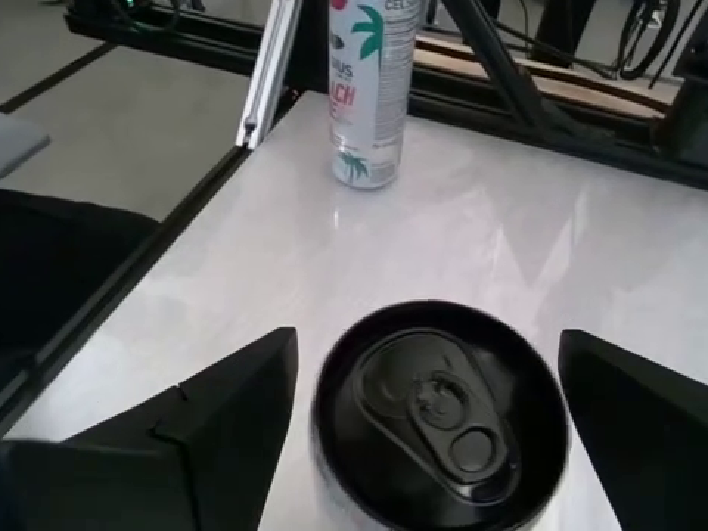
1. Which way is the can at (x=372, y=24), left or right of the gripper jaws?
left
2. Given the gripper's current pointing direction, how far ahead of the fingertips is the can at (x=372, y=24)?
8.9 in
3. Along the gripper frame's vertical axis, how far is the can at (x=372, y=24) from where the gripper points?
up: 3.6 in
